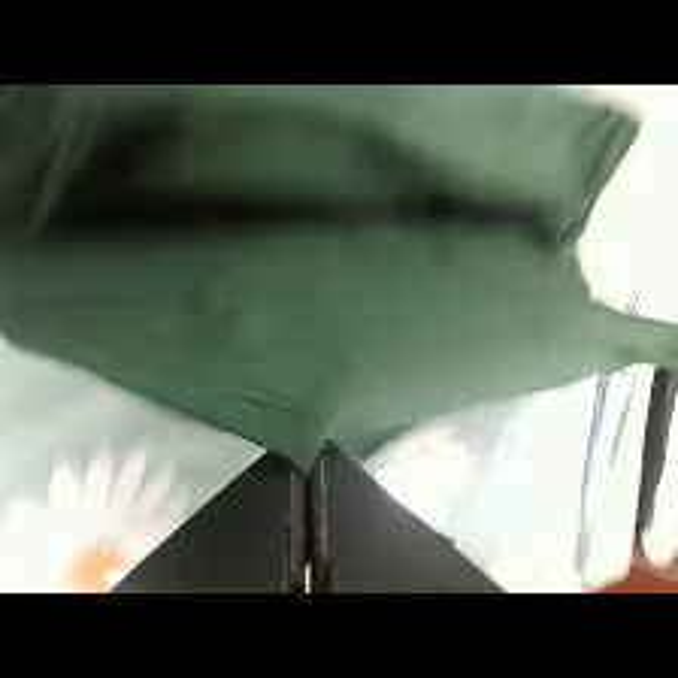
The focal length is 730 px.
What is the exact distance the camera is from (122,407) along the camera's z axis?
1.006 feet

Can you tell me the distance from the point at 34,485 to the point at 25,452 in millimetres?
15

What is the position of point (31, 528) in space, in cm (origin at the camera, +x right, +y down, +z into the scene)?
(-11.0, 6.9, 28.1)

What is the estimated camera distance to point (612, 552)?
1.115 metres

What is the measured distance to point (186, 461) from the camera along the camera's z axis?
345mm

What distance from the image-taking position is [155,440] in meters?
0.326

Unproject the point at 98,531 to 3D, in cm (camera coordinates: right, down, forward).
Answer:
(-9.2, 7.7, 30.9)

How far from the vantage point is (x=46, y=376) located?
0.896 feet

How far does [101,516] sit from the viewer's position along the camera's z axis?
30.9 cm

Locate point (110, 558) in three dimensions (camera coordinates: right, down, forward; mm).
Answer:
(-90, 91, 317)

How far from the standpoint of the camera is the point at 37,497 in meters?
0.281

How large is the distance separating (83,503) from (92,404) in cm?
4.3

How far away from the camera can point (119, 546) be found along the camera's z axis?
321 mm

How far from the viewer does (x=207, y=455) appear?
35.6 centimetres

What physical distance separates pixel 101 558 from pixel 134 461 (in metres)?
0.043
